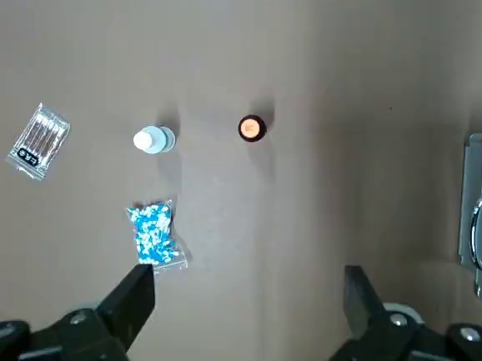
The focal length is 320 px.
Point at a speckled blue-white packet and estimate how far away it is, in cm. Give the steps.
Location: (160, 250)
Edge pixels: (149, 205), (165, 267)
Size in the image = √((165 − 149)² + (267 − 205)²) = 64 px
Actual size ≈ 12.6 cm
Depth = focal length × actual size ÷ size in the image = 320 × 12.6 ÷ 64 = 63.0 cm
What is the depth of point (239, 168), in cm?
60.9
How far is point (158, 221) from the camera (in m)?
0.613
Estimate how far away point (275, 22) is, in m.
0.581
